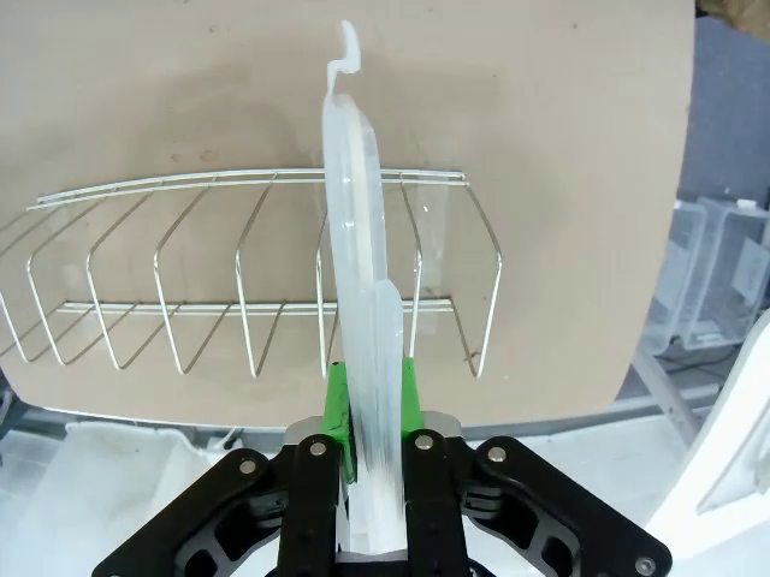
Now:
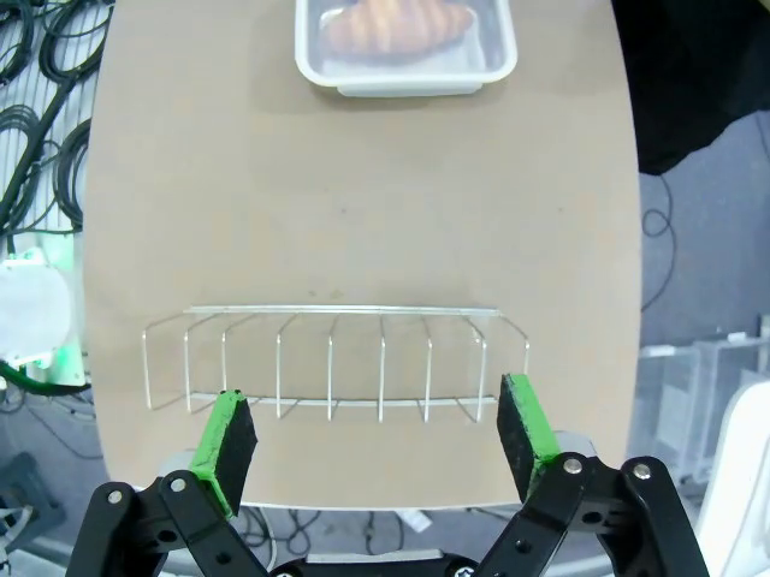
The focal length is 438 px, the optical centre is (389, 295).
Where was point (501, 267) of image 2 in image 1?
[471, 105]
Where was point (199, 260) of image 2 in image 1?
[37, 134]
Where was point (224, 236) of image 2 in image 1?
[60, 95]
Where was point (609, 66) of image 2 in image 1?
out of view
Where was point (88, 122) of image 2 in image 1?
out of view
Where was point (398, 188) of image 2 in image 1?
out of view
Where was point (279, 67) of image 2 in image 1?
out of view
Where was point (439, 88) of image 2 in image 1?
out of view
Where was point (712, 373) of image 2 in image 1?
[716, 236]
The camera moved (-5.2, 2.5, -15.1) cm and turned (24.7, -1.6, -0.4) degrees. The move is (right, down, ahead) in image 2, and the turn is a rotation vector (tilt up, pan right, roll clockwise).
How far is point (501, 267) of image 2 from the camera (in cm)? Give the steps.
Same point in image 1: (471, 105)
Lens distortion: too large to triangulate
Depth by eye ≈ 40.4 cm
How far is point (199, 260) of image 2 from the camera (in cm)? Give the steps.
Same point in image 1: (37, 134)
Lens distortion: too large to triangulate
Depth by eye ≈ 40.8 cm
